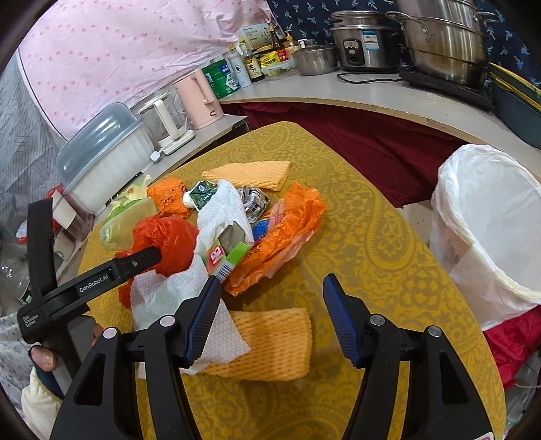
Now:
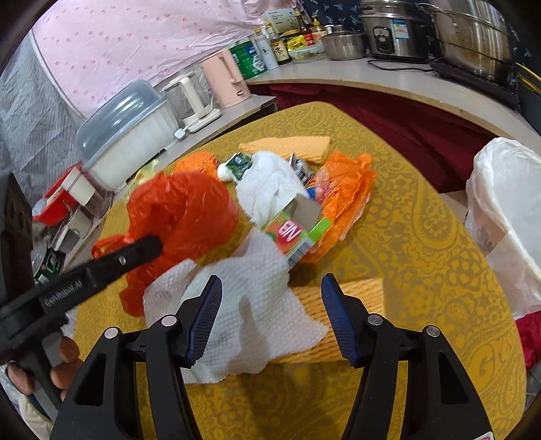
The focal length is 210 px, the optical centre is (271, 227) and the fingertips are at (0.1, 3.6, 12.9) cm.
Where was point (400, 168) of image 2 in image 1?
[358, 188]
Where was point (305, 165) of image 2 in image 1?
[259, 194]
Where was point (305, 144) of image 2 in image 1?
[265, 169]
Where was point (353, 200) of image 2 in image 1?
[291, 237]
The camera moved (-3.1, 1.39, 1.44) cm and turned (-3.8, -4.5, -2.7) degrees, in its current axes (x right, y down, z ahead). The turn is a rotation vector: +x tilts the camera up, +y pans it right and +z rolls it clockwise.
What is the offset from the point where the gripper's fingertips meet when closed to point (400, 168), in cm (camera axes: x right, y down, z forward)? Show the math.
Match in image 1: (358, 188)
Lens distortion: too large to triangulate
Estimated depth ≈ 22.2 cm
Right of the camera ≈ 16.3 cm
Down from the camera ≈ -7.4 cm
Offset = (right, down, depth) - fingertips = (16.3, -7.4, 22.2) - (0.1, 3.6, 12.9) = (16.2, -11.0, 9.3) cm
Would closing now pinch that exact spot? no
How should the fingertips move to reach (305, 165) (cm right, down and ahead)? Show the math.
Match in image 1: (259, 194)
Lens distortion: small
Corrected for the turn = (259, 194) rotated by (3.8, 4.5, 2.7) degrees = (277, 179)
Disparity in x = 277 - 305 = -28 px
Pixels from centre = 277 - 271 = 6 px
Depth = (focal length × move right - pixels from centre × move ahead) / disparity = (210 × (-3.1) - 6 × 1.44) / (-28) = (-651 - 8.64) / (-28) = -659.64 / (-28) = 23.6 cm
Right of the camera ≈ 3.9 cm
Down from the camera ≈ -7.3 cm
Offset = (right, down, depth) - fingertips = (3.9, -7.3, 23.6) - (0.1, 3.6, 12.9) = (3.8, -10.9, 10.7) cm
Would closing now pinch that exact spot? no
